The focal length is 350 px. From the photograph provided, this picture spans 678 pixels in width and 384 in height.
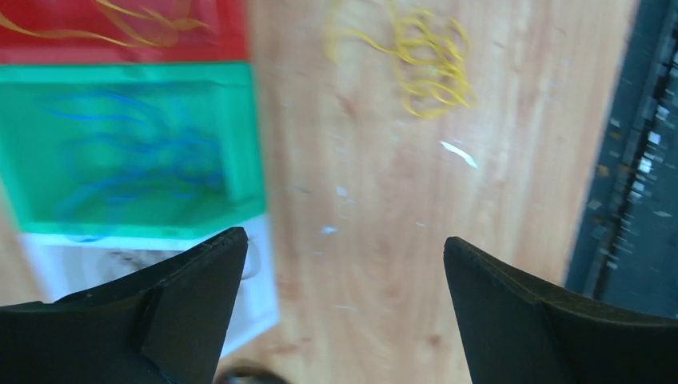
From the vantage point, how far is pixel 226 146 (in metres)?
0.257

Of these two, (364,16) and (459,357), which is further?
(459,357)

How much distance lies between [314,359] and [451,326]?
6.34 inches

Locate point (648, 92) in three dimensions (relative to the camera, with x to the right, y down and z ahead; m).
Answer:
(0.233, -0.079, 0.262)

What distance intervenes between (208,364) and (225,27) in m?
0.207

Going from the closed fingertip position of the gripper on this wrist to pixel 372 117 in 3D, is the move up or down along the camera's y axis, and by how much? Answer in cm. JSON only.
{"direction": "up", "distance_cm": 8.3}

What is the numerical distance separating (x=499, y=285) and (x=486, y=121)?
0.708ft

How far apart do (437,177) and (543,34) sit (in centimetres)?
13.1

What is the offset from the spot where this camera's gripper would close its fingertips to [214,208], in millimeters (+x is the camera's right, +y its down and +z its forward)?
(-103, -8, 124)

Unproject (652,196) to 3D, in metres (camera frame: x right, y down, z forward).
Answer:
(0.262, 0.001, 0.291)

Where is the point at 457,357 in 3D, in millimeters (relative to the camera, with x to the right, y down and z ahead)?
(125, 179, 379)

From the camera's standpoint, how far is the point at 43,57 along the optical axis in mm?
210

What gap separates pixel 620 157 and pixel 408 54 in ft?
0.653

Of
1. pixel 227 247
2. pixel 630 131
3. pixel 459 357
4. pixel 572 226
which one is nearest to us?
pixel 227 247

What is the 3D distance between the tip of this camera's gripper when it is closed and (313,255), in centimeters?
20.1

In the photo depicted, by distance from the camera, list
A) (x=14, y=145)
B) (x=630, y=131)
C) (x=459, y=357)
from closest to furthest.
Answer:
(x=14, y=145), (x=630, y=131), (x=459, y=357)

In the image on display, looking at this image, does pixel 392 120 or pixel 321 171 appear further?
pixel 321 171

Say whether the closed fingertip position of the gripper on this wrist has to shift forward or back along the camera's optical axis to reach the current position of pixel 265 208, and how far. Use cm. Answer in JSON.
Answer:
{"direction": "forward", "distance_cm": 14.3}

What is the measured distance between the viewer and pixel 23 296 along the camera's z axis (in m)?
0.400

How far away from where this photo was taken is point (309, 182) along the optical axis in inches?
12.32

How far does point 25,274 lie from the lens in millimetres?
386

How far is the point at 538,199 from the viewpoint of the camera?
0.300 meters

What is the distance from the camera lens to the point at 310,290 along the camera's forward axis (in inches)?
14.20

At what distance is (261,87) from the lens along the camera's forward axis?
284mm

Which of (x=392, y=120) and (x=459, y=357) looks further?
(x=459, y=357)

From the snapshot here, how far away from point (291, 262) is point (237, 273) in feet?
0.690

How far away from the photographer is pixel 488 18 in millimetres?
250
